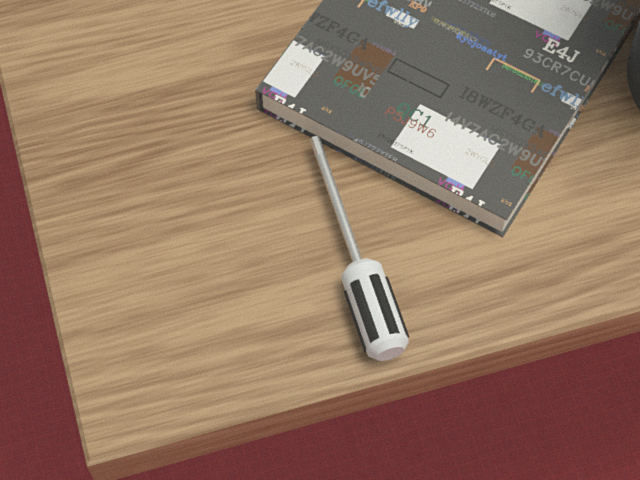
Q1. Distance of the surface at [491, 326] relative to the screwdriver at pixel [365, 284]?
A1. Around 6 centimeters.

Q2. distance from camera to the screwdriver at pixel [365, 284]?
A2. Around 61 centimeters.

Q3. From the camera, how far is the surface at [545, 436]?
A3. Around 131 centimeters.

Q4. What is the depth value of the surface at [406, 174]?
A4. Around 65 centimeters.

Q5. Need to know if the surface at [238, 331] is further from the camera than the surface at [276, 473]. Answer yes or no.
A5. No.

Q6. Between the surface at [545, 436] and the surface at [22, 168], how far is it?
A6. Around 77 centimeters.

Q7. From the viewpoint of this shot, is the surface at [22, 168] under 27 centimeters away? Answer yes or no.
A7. No.

